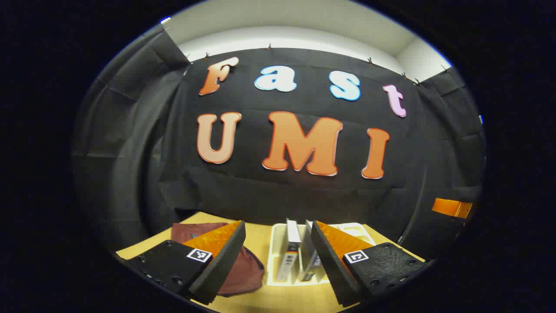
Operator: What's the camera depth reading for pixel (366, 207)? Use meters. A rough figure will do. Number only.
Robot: 0.66
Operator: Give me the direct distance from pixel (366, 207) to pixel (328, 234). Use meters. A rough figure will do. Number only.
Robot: 0.78
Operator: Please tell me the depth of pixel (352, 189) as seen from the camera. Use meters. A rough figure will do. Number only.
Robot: 0.65
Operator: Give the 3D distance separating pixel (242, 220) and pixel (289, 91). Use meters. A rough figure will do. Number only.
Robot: 0.87
